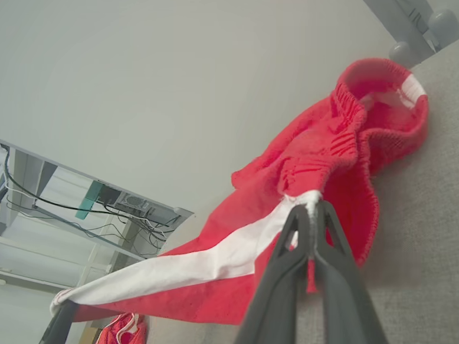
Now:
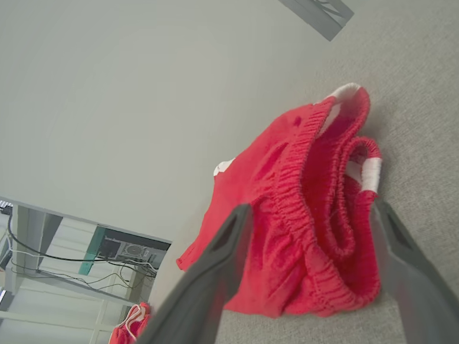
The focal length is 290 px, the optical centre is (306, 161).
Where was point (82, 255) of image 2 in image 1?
[79, 203]
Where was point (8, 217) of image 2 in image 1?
[6, 153]
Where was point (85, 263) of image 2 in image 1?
[81, 212]
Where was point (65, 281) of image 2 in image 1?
[61, 221]
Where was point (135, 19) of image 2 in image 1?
out of view
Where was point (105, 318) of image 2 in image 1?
[97, 257]
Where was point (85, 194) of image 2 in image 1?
[87, 149]
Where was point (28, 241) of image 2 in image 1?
[24, 182]
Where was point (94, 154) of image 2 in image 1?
[99, 112]
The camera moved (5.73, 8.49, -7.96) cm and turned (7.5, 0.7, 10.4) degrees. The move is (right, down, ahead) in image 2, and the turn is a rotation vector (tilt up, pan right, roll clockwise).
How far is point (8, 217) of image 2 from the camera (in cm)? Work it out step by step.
In image 1: (6, 153)
Lens distortion: too large to triangulate
Depth ≈ 94.2 cm
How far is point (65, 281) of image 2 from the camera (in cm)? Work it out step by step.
In image 1: (61, 221)
Lens distortion: too large to triangulate
Depth ≈ 124.9 cm
